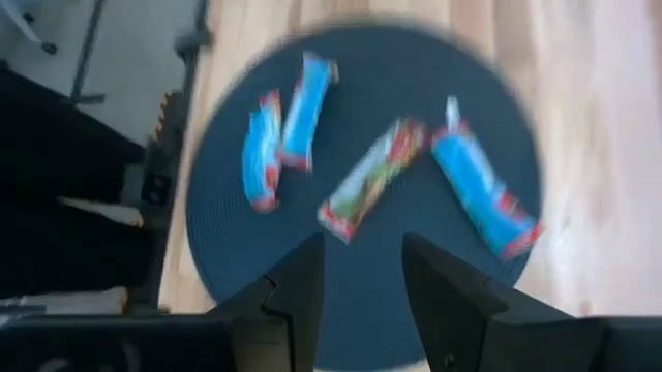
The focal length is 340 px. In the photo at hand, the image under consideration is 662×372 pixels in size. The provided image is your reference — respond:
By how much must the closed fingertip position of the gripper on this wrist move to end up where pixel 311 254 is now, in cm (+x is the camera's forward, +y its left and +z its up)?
(-2.3, 1.6, 0.2)

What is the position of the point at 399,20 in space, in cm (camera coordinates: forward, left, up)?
(38.0, -7.7, 19.2)

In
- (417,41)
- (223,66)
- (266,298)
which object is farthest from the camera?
(223,66)

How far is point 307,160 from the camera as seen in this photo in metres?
0.358

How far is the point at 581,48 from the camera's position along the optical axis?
0.319m

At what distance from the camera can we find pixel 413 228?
0.320 m

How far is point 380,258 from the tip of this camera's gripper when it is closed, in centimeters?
22.1

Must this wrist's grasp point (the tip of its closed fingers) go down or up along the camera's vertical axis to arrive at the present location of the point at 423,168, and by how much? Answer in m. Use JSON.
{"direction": "up", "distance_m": 0.038}

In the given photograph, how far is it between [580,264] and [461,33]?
0.827 ft

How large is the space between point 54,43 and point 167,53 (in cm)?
86.7

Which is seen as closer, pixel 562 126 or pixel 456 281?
pixel 456 281

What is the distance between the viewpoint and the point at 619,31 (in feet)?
1.026

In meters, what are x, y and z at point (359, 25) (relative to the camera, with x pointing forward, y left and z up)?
(0.391, -0.032, 0.192)

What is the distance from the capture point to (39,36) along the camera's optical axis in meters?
2.006

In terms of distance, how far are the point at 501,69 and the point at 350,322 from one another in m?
0.291

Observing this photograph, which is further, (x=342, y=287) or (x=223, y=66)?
(x=223, y=66)

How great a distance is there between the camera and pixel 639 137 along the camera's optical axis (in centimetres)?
28.8

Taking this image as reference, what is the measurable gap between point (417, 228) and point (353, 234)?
0.205ft

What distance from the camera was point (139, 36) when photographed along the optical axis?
1769mm

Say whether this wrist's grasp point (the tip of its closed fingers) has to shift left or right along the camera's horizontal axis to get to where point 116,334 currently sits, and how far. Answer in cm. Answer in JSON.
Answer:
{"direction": "left", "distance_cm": 3.3}

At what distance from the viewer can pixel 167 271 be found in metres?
0.388

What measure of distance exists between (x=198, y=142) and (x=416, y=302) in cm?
38.5

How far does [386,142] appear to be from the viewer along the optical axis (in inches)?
12.78

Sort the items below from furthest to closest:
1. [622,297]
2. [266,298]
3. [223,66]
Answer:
[223,66] > [622,297] > [266,298]

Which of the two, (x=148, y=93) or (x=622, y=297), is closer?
(x=622, y=297)

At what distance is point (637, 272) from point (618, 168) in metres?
0.087

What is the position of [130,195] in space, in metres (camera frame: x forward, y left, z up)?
(0.360, 0.218, -0.007)
